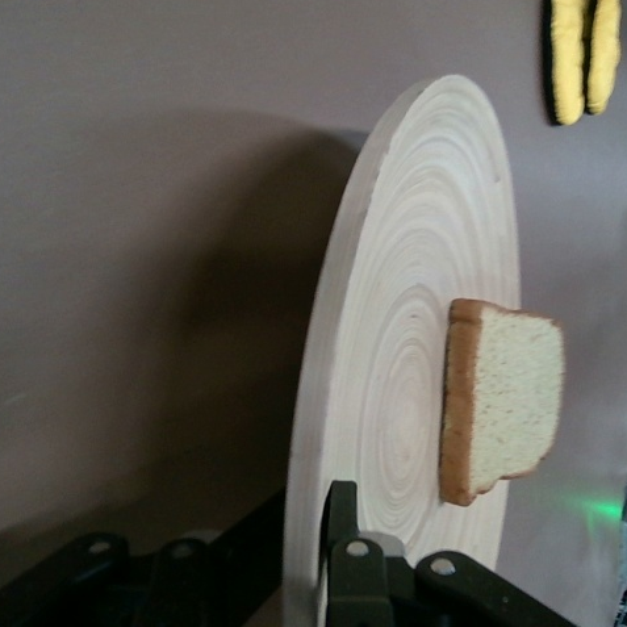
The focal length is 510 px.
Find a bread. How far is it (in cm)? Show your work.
Pixel: (505, 358)
Edge pixels: (497, 480), (509, 311)
Size in the image = √((509 − 497)² + (480 − 311)²) = 169 px
Actual size ≈ 10.1 cm
Distance from the camera = focal length × actual size / size in the image = 510 × 10.1 / 169 = 30.5 cm
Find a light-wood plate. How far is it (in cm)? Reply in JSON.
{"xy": [423, 235], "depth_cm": 23.9}
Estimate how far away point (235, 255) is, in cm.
19.1
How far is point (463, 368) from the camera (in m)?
0.281
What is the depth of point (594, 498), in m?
0.807
